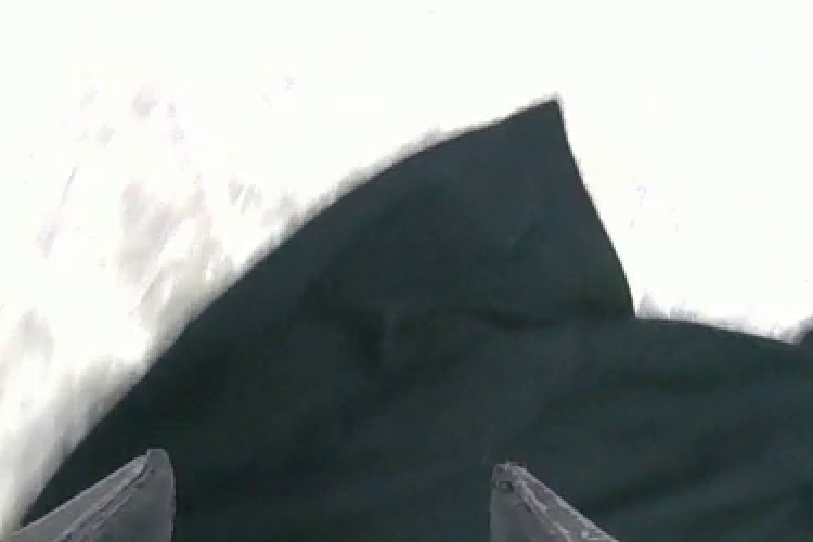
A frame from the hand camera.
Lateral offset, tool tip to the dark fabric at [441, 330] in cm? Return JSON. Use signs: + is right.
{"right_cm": 3.7}

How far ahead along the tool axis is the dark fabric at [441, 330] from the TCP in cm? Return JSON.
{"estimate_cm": 16.4}

